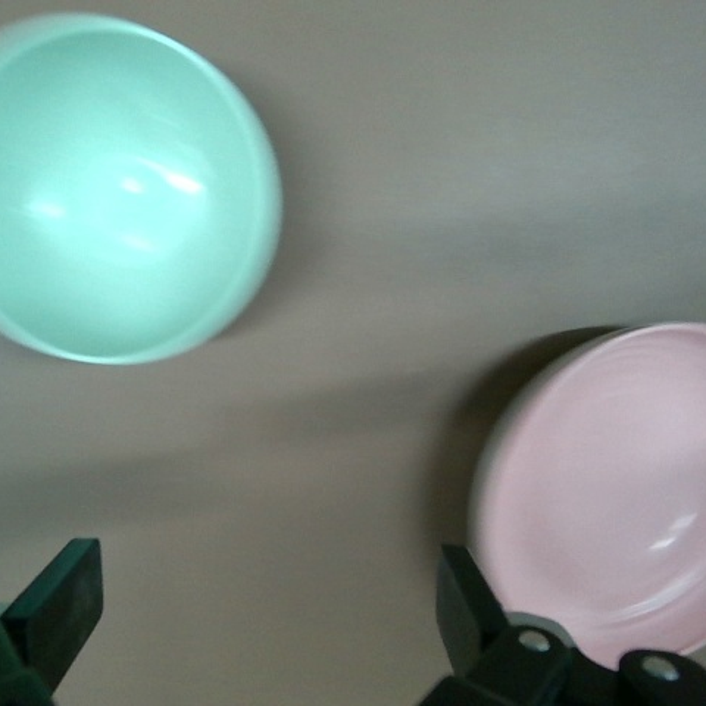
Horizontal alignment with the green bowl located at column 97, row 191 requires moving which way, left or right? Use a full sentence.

To grasp the green bowl located at column 97, row 191, the jaws have to slide left.

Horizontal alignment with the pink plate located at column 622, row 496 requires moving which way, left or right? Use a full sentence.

To grasp the pink plate located at column 622, row 496, the jaws have to slide right.

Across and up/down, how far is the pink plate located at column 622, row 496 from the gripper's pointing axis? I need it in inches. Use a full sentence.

To line the gripper up with the pink plate located at column 622, row 496 in its own frame, it should move 7.2 in right and 1.0 in down.

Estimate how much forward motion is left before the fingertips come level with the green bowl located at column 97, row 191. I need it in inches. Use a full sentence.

The along-axis distance from the fingertips to the green bowl located at column 97, row 191 works out to 4.4 in.

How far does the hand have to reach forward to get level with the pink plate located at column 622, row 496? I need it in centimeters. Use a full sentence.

Only counting the approach direction, the pink plate located at column 622, row 496 is forward of the fingertip plane by 14.4 cm.

